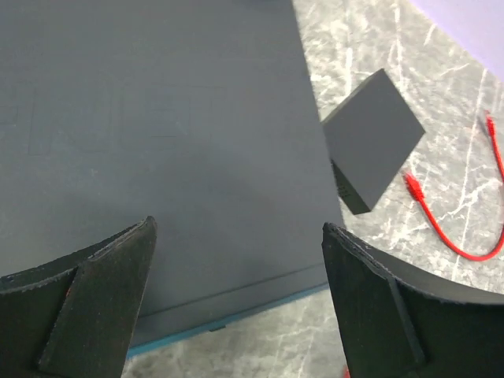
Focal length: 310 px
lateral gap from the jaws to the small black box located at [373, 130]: right: 14.0 centimeters
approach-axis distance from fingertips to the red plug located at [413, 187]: 16.8 centimeters
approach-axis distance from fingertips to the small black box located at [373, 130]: 18.9 centimeters
